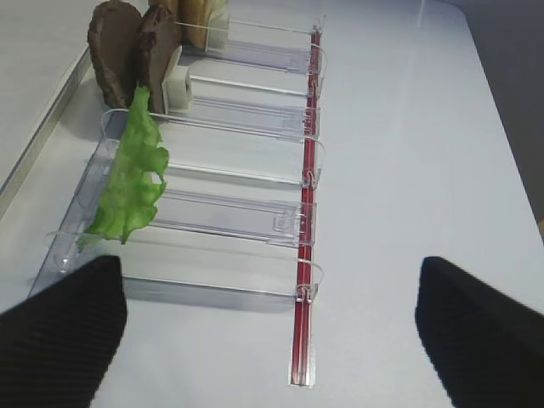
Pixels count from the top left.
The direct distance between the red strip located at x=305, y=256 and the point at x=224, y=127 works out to fifteen centimetres.
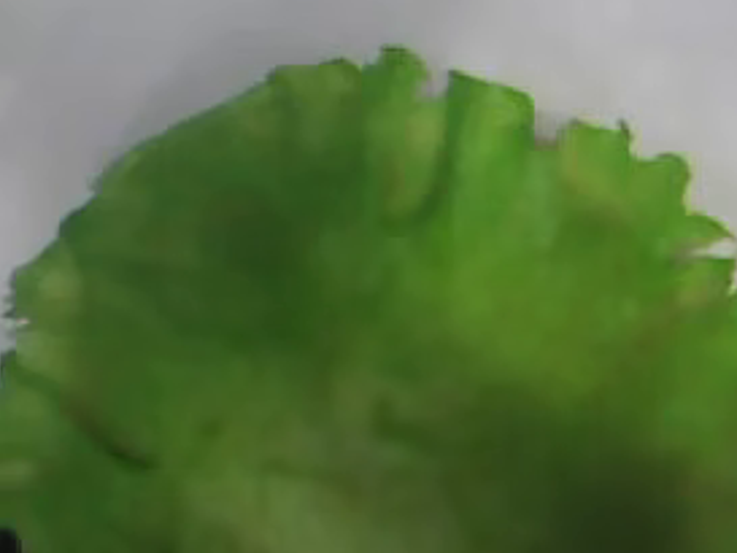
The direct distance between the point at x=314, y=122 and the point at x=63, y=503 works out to six centimetres.
